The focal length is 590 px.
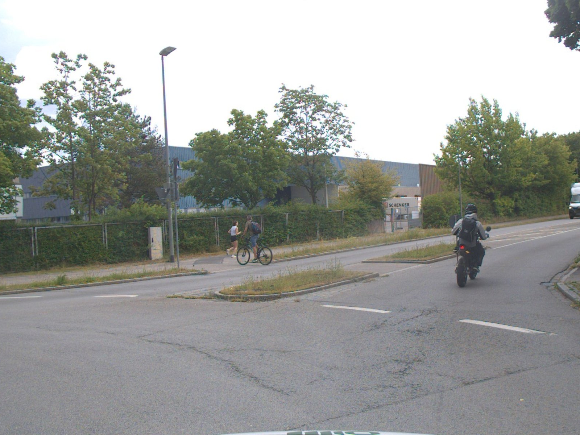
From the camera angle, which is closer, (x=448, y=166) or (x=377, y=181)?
(x=377, y=181)

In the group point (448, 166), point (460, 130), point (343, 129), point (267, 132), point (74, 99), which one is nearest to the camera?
point (74, 99)

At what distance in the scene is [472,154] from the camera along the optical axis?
5533 cm

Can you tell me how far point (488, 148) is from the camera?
55110mm

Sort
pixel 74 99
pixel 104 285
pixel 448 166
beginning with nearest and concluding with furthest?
pixel 104 285
pixel 74 99
pixel 448 166

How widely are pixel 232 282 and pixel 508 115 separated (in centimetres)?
4474

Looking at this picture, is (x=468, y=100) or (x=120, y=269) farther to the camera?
(x=468, y=100)

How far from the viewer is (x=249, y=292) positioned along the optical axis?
43.5 ft

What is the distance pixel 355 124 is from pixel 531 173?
29.5 m

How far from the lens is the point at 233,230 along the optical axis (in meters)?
25.4

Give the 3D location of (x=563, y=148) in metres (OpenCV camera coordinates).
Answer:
(32.84, -7.86, 69.44)

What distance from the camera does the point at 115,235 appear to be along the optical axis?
26663 millimetres

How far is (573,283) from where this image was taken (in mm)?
12737

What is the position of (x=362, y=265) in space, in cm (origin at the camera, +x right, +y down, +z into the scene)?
(238, 149, 1921)

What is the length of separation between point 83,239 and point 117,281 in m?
8.31

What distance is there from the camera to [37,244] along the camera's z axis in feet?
80.4

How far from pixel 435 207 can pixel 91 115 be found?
28435 millimetres

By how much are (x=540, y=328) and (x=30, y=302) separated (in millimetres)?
11640

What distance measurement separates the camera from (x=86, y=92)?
2887 cm

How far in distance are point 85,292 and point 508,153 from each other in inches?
1796

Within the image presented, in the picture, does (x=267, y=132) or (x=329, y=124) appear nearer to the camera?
(x=267, y=132)

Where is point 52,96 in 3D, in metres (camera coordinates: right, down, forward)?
(-11.51, -5.60, 28.64)

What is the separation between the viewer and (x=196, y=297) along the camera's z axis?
13527mm
